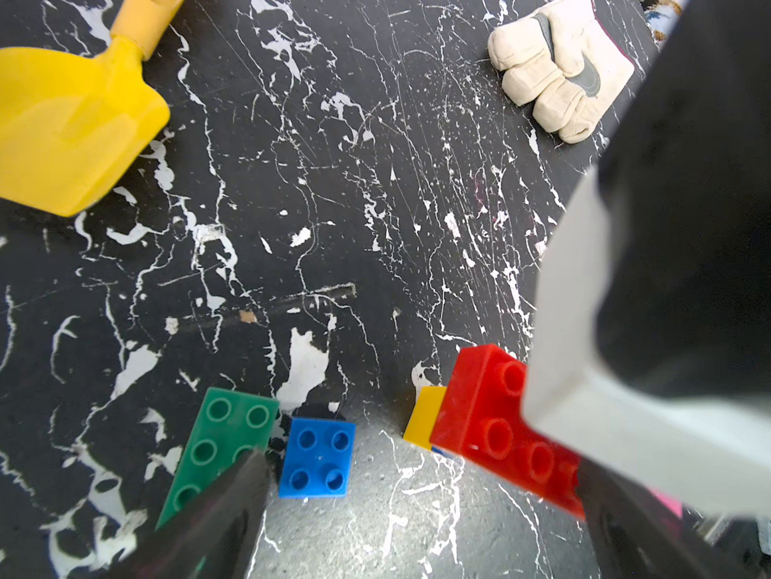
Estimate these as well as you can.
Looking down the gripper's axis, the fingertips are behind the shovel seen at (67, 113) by 11 centimeters.
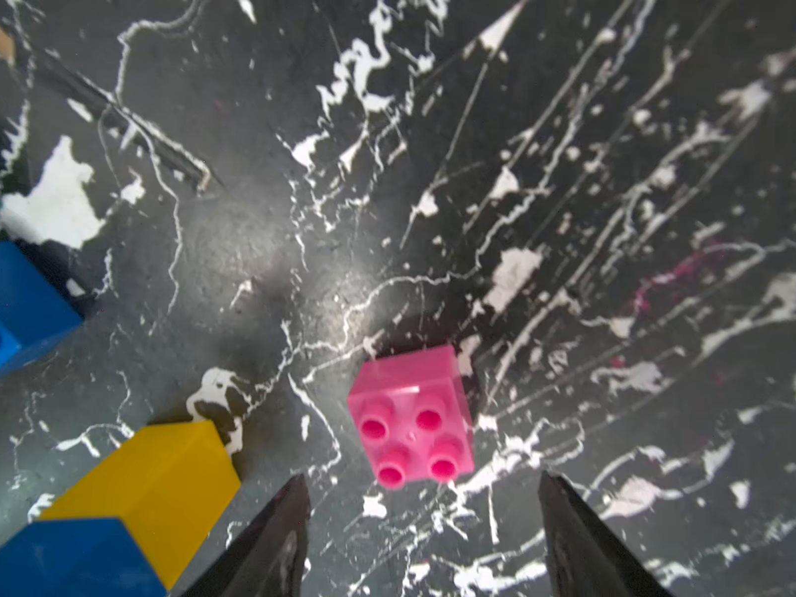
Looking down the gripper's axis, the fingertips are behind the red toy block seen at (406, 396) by 1 centimeter.
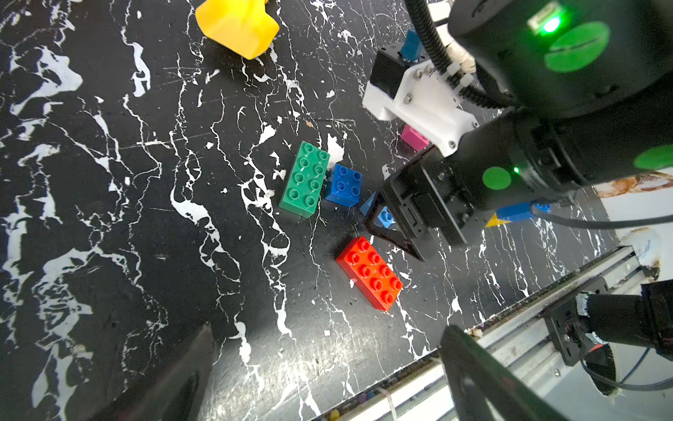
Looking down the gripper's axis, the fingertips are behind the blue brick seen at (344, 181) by 16 centimeters.
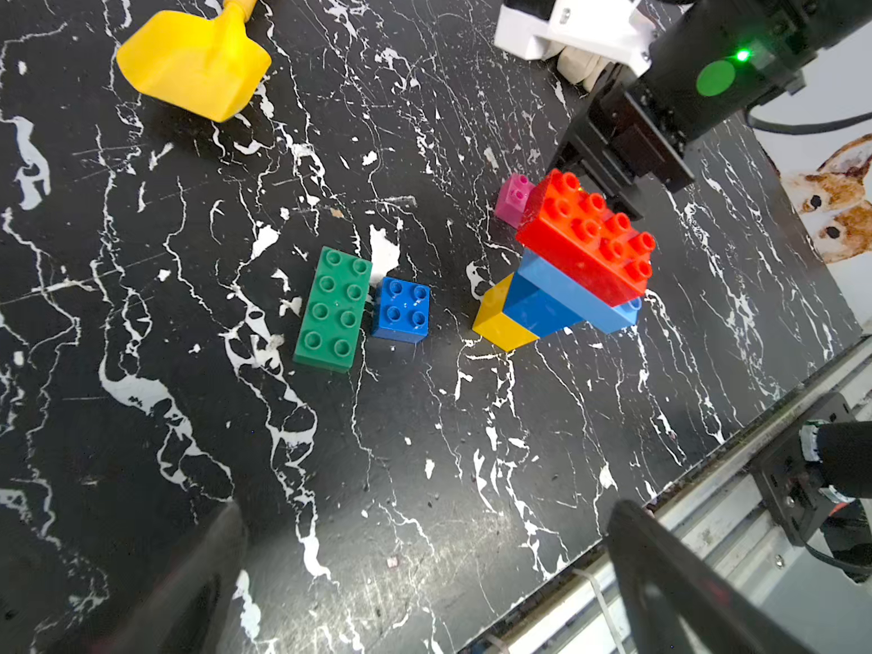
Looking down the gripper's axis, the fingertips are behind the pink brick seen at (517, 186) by 24 centimeters.
